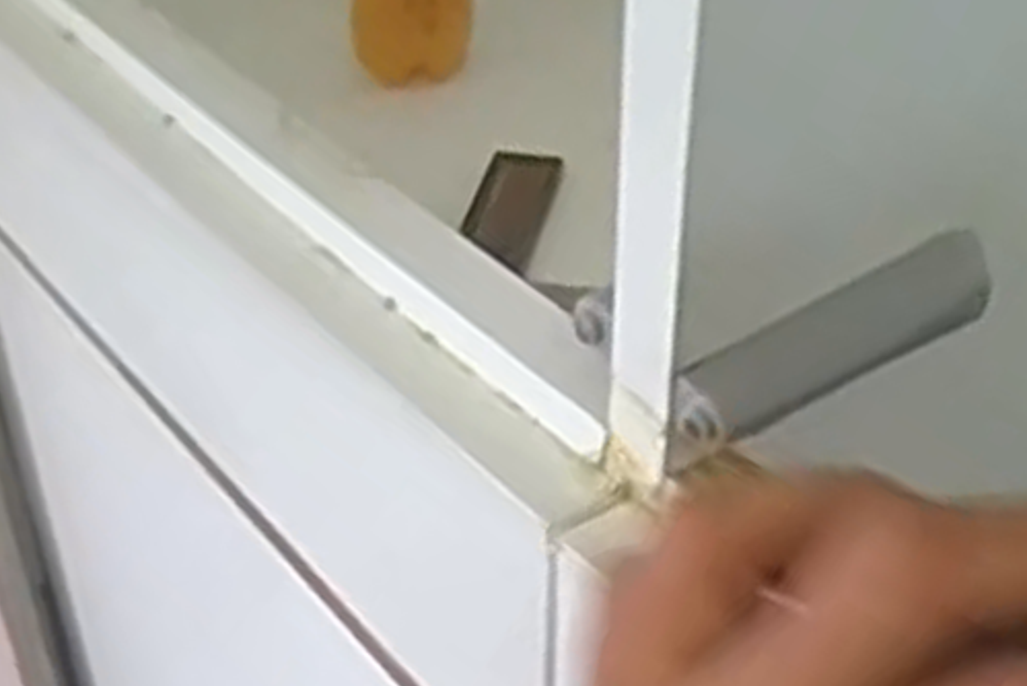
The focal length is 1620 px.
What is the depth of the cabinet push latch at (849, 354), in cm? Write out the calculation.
Edges: (672, 428), (988, 263)
True size ≈ 7.3 cm
Apparent size = √((988 − 672)² + (428 − 263)²) = 356 px
Depth = focal length × true size ÷ apparent size = 1620 × 7.3 ÷ 356 = 33.2 cm
